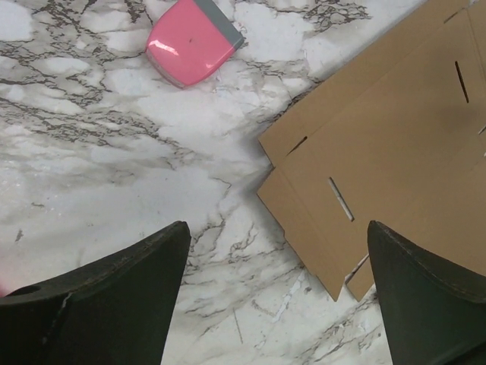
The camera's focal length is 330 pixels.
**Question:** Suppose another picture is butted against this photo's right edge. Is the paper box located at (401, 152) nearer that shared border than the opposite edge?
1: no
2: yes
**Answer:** 2: yes

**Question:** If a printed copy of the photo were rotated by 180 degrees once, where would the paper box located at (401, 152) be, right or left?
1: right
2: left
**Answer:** 2: left

